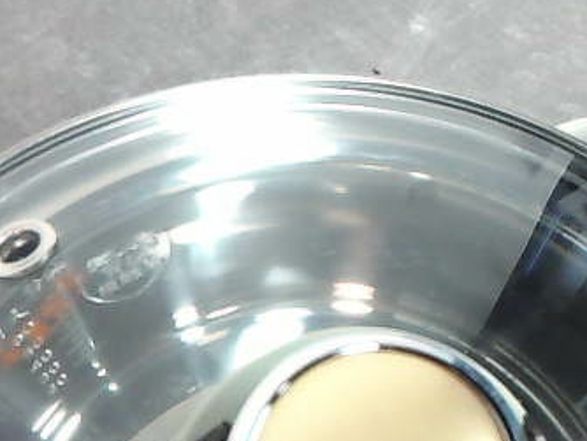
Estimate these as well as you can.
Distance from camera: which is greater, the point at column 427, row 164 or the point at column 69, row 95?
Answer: The point at column 69, row 95.
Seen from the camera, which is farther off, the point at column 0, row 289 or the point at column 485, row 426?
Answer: The point at column 0, row 289.
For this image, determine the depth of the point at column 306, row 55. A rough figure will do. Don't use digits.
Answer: Sixteen inches.
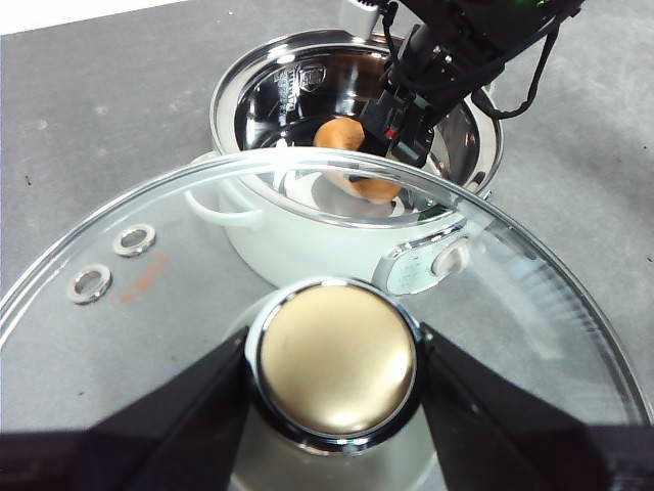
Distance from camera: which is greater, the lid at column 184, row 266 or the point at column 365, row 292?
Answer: The lid at column 184, row 266.
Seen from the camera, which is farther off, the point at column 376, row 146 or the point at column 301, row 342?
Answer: The point at column 376, row 146.
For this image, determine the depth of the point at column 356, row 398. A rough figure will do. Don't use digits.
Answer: Four inches.
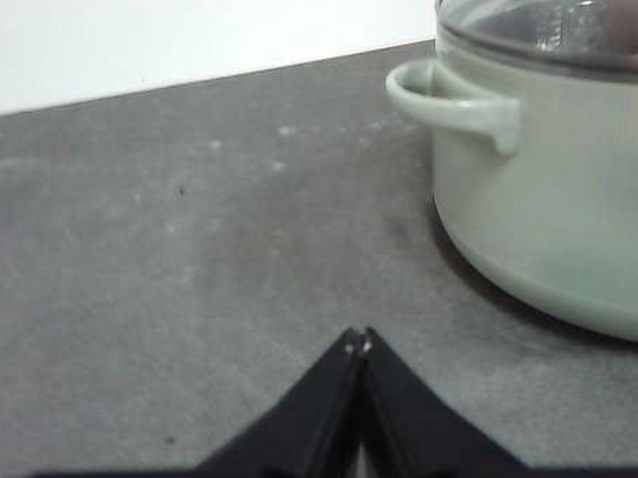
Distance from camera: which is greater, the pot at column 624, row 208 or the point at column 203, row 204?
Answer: The point at column 203, row 204.
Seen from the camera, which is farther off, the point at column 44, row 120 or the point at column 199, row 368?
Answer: The point at column 44, row 120.
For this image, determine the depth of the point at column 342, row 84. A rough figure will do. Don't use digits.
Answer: Twenty-six inches.
